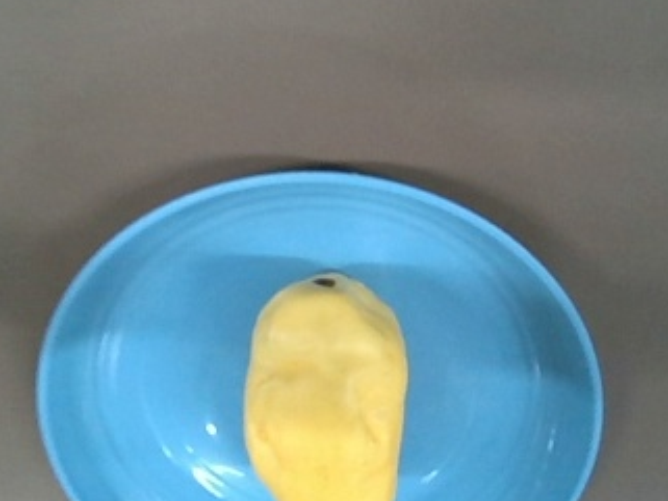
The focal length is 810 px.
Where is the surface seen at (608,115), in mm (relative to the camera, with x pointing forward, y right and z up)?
(254, 86, 42)

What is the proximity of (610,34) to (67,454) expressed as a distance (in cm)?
23.5

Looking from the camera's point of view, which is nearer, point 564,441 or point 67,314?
point 67,314

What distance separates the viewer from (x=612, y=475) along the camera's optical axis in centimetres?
31.5

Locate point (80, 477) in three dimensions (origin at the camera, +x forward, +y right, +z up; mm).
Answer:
(299, -96, -86)

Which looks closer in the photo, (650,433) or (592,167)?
(592,167)

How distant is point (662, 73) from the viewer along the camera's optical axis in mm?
248

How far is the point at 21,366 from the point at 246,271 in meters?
0.099

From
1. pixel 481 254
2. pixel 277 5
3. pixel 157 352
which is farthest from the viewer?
pixel 157 352

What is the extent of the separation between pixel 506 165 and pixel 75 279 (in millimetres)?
143

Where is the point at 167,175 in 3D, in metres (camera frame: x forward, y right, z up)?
(0.266, -0.055, 0.025)

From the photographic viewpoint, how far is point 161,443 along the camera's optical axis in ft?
1.002

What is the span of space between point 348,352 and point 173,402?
0.093 m

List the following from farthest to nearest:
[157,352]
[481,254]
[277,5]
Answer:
[157,352]
[481,254]
[277,5]

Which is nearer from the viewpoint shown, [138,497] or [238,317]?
[238,317]

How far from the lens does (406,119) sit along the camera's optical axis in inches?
10.07

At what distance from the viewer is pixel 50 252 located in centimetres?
27.9

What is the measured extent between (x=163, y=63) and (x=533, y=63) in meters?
0.114

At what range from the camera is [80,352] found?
27.9 centimetres

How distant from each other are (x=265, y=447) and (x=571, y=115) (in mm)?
141

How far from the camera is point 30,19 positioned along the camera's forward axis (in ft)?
0.804

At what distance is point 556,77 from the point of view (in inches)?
9.82

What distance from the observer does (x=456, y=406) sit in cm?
29.4
